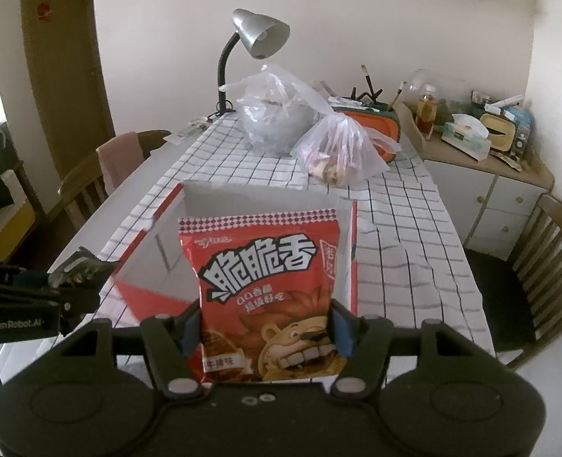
greater camera distance (the cartoon lion @ (294, 342), the cluttered sideboard @ (476, 145)) ... The cluttered sideboard.
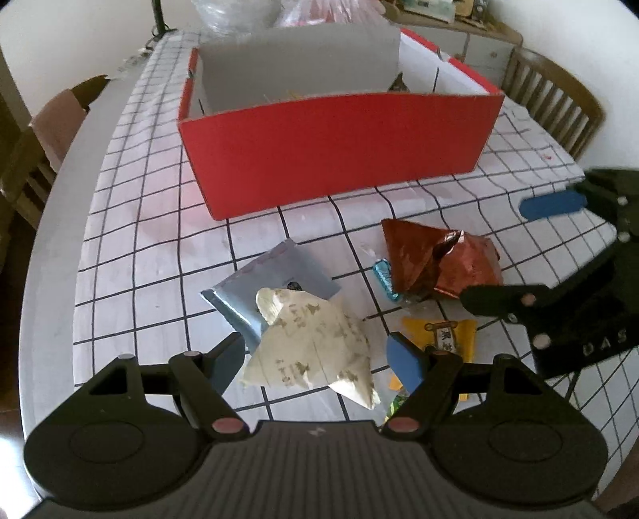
greater camera distance (the spot at (471, 140), the small yellow packet @ (443, 333)) ... The spot at (471, 140).
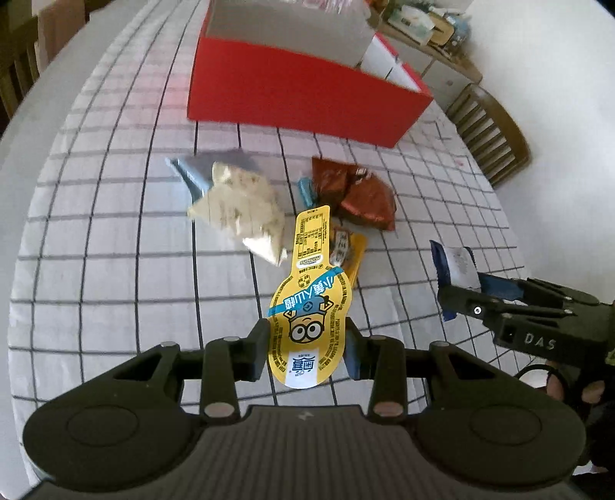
greater camera distance (the brown bag @ (357, 192), the yellow gourd-shaped cartoon snack pack @ (307, 307)) ... The brown bag.
